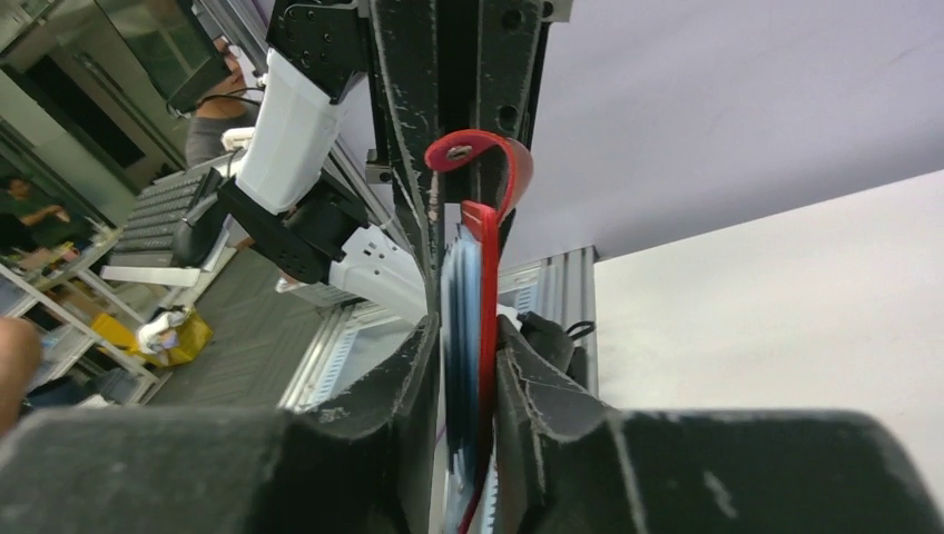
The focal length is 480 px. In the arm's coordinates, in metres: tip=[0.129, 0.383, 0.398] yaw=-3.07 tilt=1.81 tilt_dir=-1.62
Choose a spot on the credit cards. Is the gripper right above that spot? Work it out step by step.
Credit cards: pixel (456, 300)
Going straight down, the gripper lands: below the picture
Error right in the picture ≈ 0.011 m
Error up in the picture ≈ -0.021 m (measured in the arm's xy plane; from this camera angle, the point appears above the landing spot)
Picture right, in the arm's axes = (cos(yaw), sin(yaw)) = (cos(-3.07), sin(-3.07)) = (-0.997, -0.072)
Picture up, in the arm's axes = (-sin(yaw), cos(yaw)) = (0.072, -0.997)
Move = error right · picture right + error up · picture up = 0.011 · (-0.997, -0.072) + (-0.021) · (0.072, -0.997) = (-0.012, 0.020) m
New position = tip + move = (0.129, 0.383) + (-0.012, 0.020) = (0.117, 0.403) m
Length of the move = √((-0.012)² + 0.020²) = 0.023 m
Lined up (within 0.02 m)? 0.023 ≥ 0.02, so no
